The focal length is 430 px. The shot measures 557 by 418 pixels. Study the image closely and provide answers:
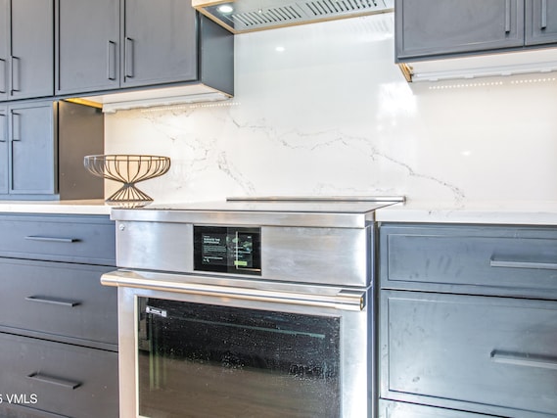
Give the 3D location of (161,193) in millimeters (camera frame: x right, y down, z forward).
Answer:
(-577, -77, 2119)

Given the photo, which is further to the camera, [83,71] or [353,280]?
[83,71]

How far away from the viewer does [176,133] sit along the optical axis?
2.08 metres

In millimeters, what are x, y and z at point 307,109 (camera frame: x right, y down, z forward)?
(124, -423, 1824)

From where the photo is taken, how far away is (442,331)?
1.10m

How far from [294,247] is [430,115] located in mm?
855

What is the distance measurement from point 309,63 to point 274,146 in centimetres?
38

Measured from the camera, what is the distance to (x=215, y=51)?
5.90ft

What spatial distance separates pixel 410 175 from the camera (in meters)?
1.67

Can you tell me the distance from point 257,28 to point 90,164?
96 centimetres

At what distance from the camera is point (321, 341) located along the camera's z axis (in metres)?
1.15

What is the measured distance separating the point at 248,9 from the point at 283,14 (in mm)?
148

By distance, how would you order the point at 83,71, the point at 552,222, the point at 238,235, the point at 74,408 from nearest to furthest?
1. the point at 552,222
2. the point at 238,235
3. the point at 74,408
4. the point at 83,71

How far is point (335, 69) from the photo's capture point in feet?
5.84

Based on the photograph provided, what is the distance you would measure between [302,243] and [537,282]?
57cm

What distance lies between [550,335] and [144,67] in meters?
1.66

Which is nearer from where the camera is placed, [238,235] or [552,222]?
[552,222]

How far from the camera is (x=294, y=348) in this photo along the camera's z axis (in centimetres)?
117

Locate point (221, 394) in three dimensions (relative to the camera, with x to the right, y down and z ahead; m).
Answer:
(-0.17, 0.55, 1.27)

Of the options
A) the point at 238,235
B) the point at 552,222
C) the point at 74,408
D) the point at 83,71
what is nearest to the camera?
the point at 552,222

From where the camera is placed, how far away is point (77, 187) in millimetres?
2062

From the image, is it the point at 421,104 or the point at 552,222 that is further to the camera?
the point at 421,104

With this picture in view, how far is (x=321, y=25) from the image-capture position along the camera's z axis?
1.80 meters
